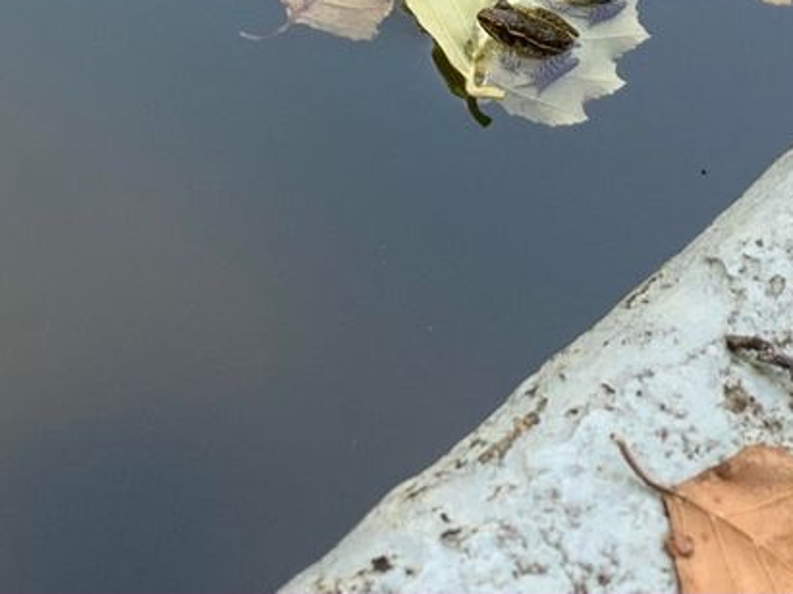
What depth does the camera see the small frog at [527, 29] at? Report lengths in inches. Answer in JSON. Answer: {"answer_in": 13.5}
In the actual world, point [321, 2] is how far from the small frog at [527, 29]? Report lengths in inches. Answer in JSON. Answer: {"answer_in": 1.3}
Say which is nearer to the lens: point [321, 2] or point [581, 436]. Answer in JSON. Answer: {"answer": "point [581, 436]"}
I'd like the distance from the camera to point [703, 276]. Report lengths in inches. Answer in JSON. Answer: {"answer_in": 11.8}
